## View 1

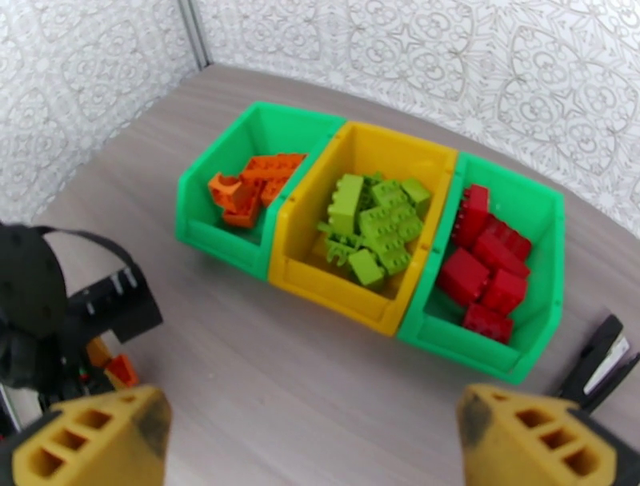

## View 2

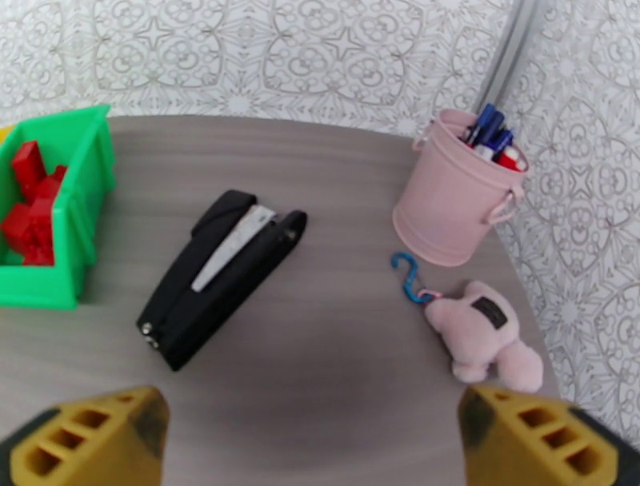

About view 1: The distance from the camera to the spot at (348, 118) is 45.8 cm.
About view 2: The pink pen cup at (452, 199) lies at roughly 25.0 cm from the camera.
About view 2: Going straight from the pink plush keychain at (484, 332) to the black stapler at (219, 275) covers 18.7 cm.
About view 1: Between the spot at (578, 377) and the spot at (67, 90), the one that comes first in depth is the spot at (578, 377).
